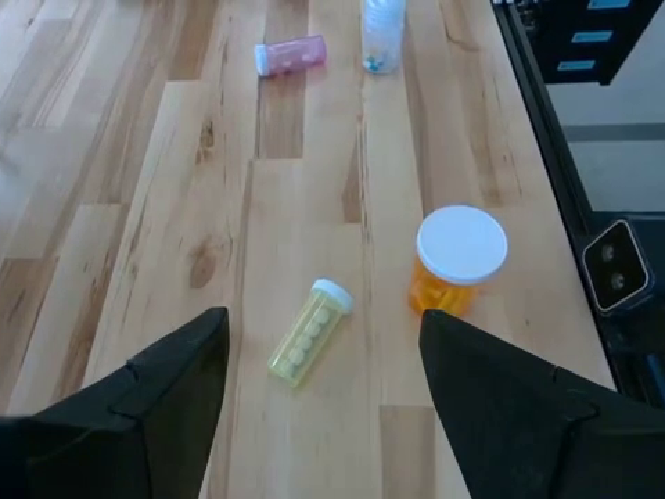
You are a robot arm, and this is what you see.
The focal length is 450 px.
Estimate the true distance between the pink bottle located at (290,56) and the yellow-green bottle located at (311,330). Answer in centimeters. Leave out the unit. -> 25.6
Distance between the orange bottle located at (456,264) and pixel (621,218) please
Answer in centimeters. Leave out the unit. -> 10.3
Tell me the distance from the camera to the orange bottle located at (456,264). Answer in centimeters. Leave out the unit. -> 23.4
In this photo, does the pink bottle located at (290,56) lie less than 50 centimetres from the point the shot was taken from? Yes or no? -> Yes.
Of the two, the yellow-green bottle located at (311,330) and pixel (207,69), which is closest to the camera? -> yellow-green bottle located at (311,330)
